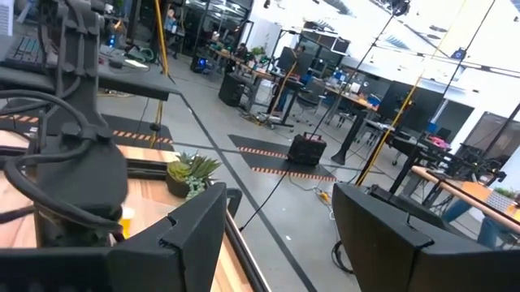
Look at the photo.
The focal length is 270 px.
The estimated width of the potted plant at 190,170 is 4.2 inches.
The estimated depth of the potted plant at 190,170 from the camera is 27.4 inches.
